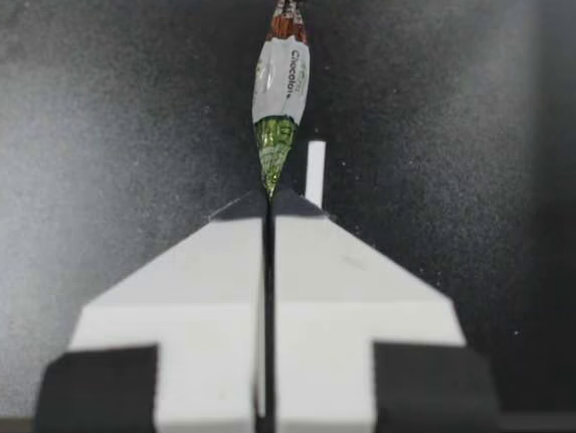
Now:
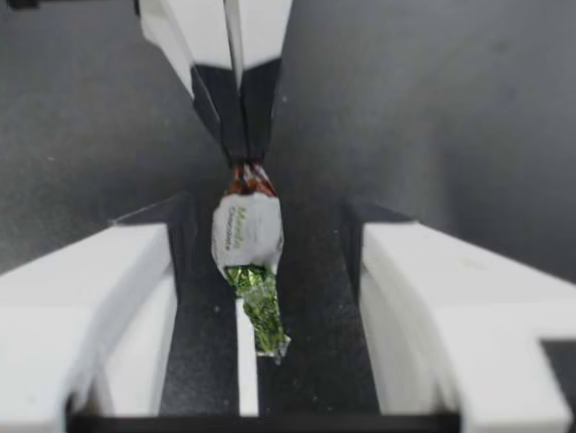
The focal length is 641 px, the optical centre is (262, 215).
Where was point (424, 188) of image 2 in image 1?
[516, 52]
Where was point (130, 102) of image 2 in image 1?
out of view
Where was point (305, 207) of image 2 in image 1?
[390, 55]
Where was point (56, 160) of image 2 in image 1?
out of view
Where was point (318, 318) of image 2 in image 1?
[386, 171]
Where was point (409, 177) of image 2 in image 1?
[503, 38]
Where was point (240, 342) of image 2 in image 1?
[308, 183]
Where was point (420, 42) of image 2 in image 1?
out of view
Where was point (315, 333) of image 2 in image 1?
[381, 185]
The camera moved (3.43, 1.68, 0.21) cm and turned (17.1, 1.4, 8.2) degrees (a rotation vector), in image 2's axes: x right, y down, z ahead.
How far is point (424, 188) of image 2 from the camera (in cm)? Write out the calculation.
Match in image 1: (516, 52)
Lens distortion: small
With the camera's turn undone = (516, 52) rotated by (-17.1, -1.4, -8.2) degrees = (478, 215)
Disparity in x = 478 - 424 = 54 px
Pixels from centre = 478 - 262 = 216 px
Depth = (focal length · move right - pixels from centre · move ahead) / disparity = (641 · 3.43 - 216 · 0.21) / 54 = (2198.63 - 45.36) / 54 = 2153.27 / 54 = 39.9 cm
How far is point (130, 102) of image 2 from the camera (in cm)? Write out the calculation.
Match in image 1: out of view, so can't triangulate
Estimated depth ≈ 44.7 cm
